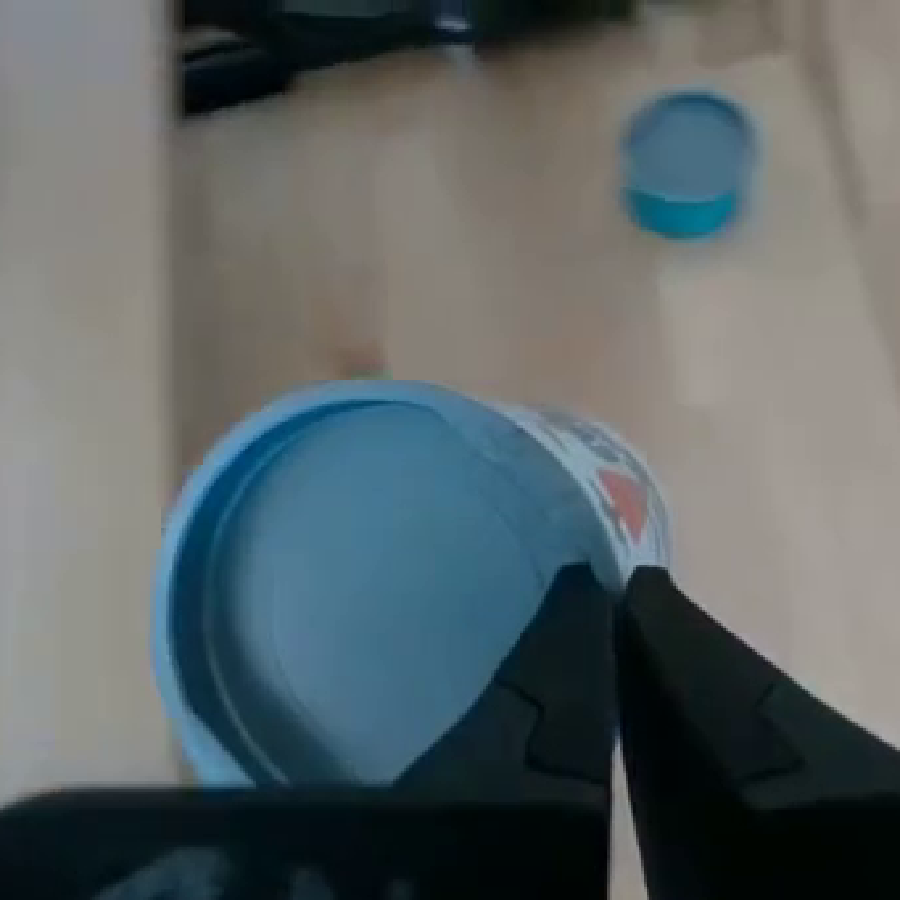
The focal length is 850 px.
**Would you mind estimating how wide the small can at pixel (692, 162) is, in mm?**
62

**How far into the scene is the small can at pixel (692, 162), counting from the camera, in mm?**
406

